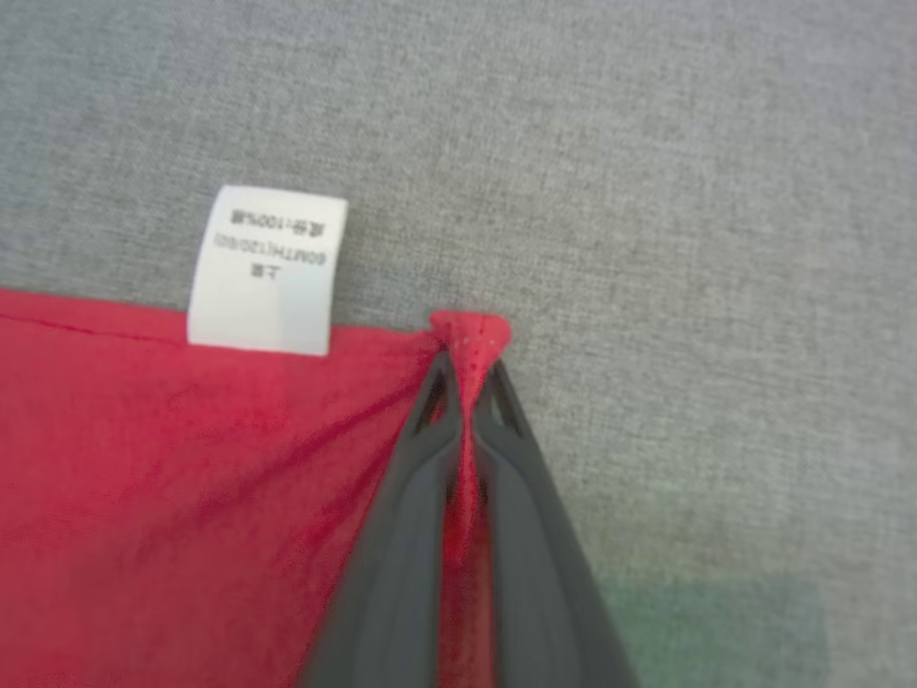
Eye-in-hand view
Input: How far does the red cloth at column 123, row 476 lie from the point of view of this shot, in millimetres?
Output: 85 mm
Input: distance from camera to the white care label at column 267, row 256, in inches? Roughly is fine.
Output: 3 in
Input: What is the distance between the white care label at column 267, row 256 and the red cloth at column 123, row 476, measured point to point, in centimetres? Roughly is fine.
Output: 5 cm
